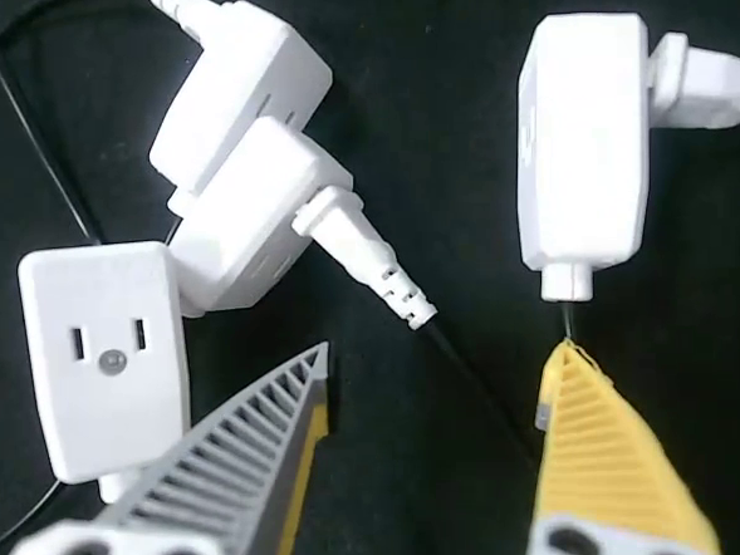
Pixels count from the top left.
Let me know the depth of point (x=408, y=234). about 14.9 centimeters
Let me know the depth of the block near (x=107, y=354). about 12.0 centimeters
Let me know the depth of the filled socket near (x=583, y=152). about 10.7 centimeters
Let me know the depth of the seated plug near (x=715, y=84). about 11.0 centimeters
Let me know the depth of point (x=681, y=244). about 12.9 centimeters
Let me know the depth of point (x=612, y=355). about 13.0 centimeters
